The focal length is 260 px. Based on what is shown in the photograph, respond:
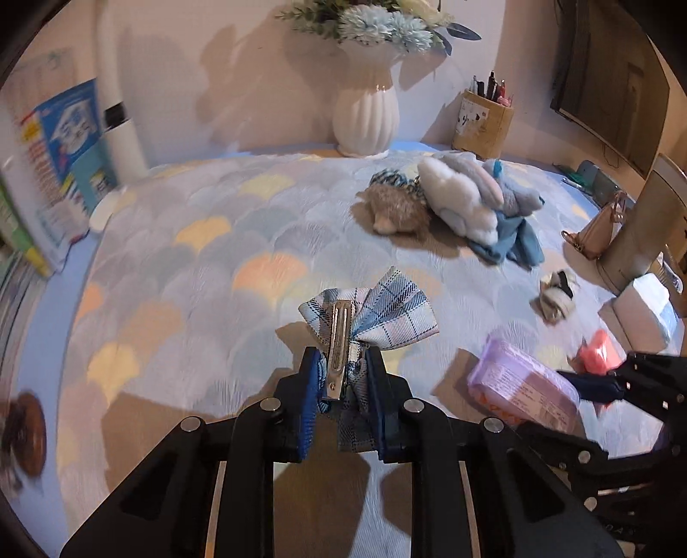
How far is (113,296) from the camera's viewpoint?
0.16 meters

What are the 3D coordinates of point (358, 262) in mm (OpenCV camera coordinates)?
(14, -18, 203)

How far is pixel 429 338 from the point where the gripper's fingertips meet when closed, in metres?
0.07

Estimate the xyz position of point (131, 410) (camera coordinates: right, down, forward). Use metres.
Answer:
(-0.133, 0.079, 0.115)

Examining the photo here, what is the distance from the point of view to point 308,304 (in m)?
0.15

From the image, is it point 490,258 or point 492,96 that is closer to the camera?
point 490,258

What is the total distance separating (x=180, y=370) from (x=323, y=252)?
0.14 meters

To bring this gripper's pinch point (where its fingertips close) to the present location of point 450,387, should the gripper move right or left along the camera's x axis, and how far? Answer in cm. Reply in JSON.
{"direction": "right", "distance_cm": 6.7}

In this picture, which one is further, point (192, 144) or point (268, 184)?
point (192, 144)

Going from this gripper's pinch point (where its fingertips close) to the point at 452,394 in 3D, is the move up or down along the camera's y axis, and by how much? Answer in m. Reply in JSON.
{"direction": "down", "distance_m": 0.030}

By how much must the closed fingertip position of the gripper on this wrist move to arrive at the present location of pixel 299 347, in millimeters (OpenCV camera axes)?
(-25, 3, 25)

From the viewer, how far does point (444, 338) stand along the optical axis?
164mm

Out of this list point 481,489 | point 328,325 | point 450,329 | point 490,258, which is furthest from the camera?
point 490,258

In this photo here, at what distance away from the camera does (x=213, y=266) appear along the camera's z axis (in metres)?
0.19

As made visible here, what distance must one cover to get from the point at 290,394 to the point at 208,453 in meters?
0.04

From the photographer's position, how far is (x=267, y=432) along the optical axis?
68 mm

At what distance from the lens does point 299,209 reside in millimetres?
243

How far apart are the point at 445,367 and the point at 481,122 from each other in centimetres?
39.4

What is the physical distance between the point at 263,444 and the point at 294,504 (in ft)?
0.25

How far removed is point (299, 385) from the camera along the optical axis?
0.09 m

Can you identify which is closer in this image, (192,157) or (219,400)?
(219,400)

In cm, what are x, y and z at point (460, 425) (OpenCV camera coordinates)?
(3.8, 4.5, 7.0)

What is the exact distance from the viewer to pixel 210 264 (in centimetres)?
19.4

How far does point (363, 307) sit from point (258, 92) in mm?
359

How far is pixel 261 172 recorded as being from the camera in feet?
0.95

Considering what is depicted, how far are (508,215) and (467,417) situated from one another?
18.8 centimetres

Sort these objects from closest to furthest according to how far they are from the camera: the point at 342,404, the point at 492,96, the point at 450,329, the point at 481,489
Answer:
the point at 481,489 < the point at 342,404 < the point at 450,329 < the point at 492,96
